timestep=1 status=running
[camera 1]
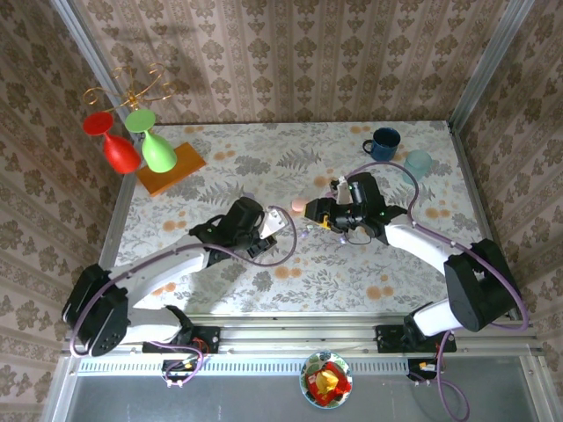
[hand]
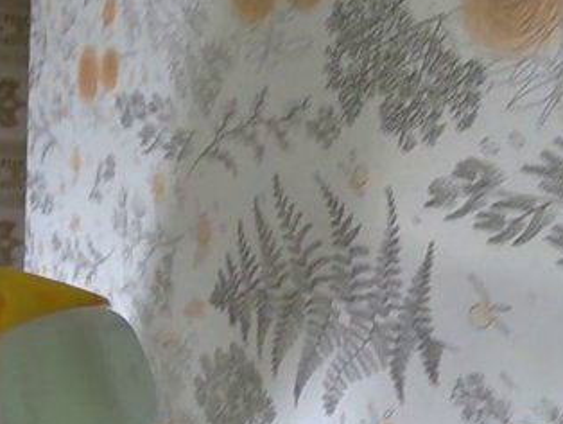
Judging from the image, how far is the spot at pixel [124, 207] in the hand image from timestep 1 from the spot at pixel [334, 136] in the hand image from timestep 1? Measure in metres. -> 0.216
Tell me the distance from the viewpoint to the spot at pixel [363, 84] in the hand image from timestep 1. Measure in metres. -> 0.269
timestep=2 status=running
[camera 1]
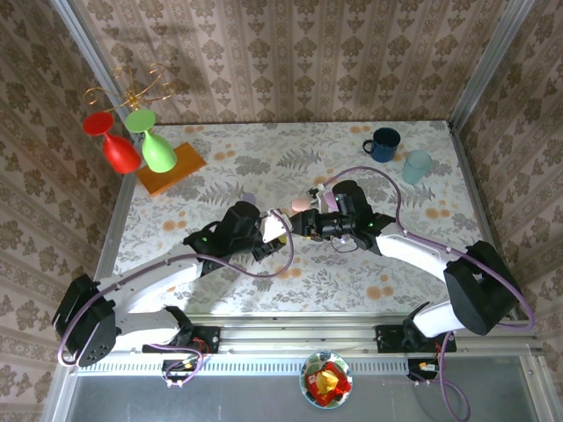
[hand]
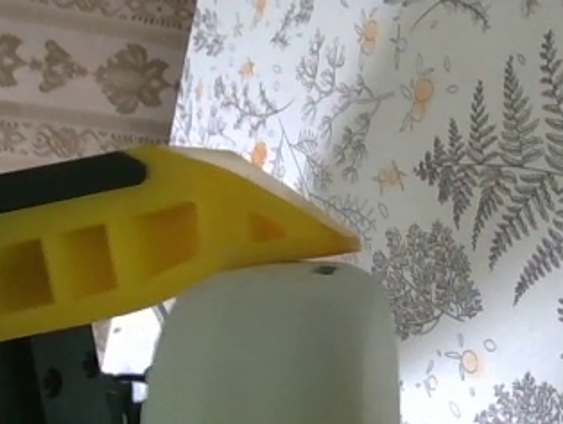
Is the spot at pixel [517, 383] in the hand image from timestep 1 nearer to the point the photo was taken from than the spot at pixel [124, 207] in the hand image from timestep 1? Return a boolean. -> True
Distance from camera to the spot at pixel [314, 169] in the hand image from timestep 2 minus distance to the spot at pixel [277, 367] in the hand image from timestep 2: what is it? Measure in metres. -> 0.322
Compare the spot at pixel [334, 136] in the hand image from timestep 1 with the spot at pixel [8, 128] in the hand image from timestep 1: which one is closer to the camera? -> spot at pixel [334, 136] in the hand image from timestep 1
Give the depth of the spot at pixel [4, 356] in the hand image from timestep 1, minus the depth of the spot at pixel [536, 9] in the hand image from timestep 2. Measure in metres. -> -0.095
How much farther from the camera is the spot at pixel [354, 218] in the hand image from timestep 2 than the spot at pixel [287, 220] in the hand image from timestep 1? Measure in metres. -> 0.053
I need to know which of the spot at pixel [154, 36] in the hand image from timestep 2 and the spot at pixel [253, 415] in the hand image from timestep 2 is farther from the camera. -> spot at pixel [154, 36] in the hand image from timestep 2
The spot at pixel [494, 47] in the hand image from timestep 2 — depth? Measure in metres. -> 0.283
